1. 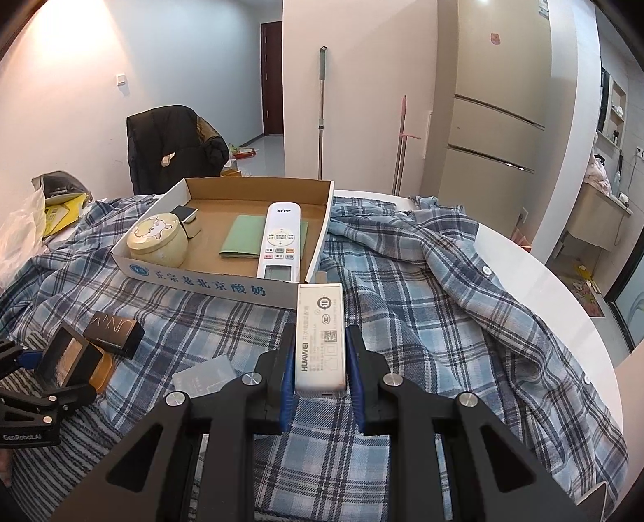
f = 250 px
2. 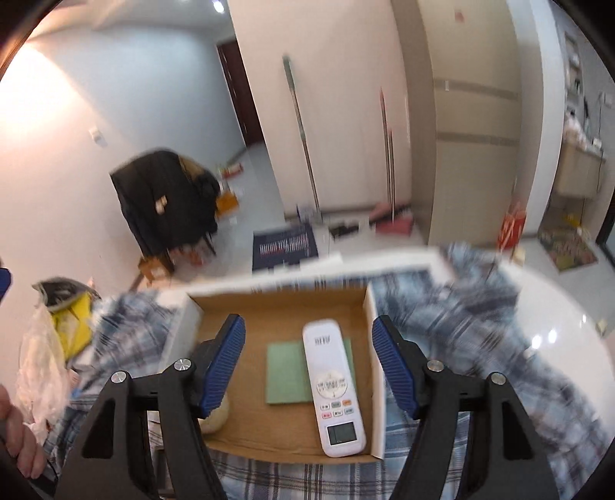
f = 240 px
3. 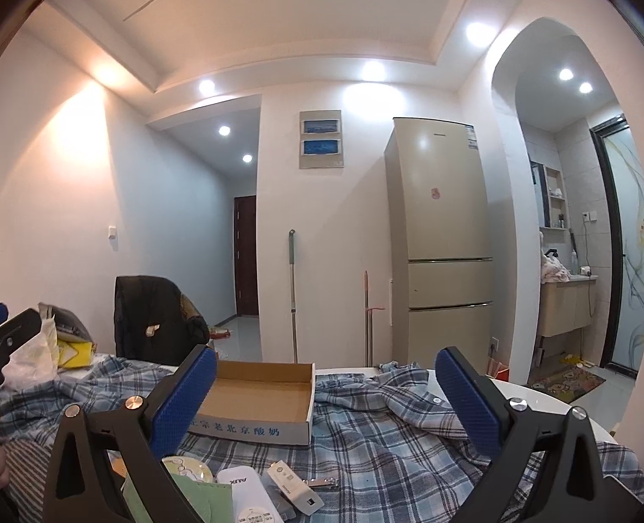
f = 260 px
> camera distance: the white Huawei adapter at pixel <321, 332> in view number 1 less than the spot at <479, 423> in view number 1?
No
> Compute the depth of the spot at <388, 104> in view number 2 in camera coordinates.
About 114.8cm
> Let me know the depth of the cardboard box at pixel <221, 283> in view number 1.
About 21.2cm
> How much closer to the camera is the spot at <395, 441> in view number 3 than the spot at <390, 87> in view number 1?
95.9cm
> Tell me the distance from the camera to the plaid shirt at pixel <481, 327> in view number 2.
About 20.1cm
